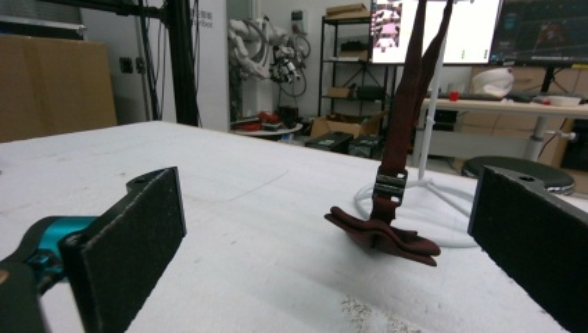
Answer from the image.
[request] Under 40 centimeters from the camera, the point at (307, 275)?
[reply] Yes.
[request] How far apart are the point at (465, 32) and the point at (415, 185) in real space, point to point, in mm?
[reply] I'd say 1497 millimeters.
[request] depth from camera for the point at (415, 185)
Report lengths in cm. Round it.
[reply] Its depth is about 36 centimeters.
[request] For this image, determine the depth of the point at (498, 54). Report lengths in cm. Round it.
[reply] Somewhere near 152 centimeters.
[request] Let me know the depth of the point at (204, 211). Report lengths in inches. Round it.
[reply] Looks like 11 inches.
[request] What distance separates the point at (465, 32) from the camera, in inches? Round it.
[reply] Around 59 inches.
